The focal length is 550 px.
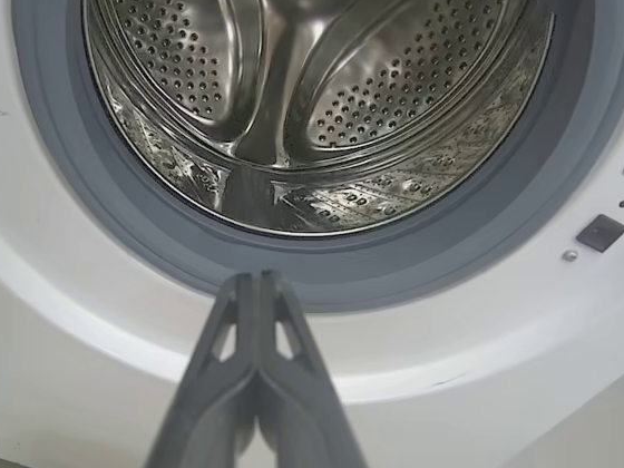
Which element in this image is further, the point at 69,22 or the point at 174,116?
the point at 174,116

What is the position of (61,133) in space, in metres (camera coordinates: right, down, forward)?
(-0.153, -0.062, 0.326)

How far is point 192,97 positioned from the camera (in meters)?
0.71

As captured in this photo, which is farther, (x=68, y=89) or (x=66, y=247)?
(x=66, y=247)

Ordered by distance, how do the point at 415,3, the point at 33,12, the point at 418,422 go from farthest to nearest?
1. the point at 415,3
2. the point at 418,422
3. the point at 33,12

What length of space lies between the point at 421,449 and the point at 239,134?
45.6 centimetres

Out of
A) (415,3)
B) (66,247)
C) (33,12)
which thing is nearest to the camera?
(33,12)

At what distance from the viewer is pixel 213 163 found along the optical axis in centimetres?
72.0

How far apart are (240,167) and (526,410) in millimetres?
455

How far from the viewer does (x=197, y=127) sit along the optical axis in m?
0.73

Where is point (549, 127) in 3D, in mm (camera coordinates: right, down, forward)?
(142, -64, 345)

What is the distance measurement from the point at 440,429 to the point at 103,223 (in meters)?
0.31

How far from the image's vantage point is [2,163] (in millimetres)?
337

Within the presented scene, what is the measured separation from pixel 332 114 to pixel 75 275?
1.409 feet

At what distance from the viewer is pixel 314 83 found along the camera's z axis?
0.69 metres

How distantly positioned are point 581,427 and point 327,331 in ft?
2.93

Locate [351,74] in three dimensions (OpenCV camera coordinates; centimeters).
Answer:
(4.7, -19.7, 69.3)

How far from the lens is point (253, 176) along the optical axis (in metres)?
0.72

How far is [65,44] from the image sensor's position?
30.1cm

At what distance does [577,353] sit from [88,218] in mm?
356

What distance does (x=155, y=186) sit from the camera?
423mm

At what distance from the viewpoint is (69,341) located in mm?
397

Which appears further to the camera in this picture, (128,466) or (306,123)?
(306,123)
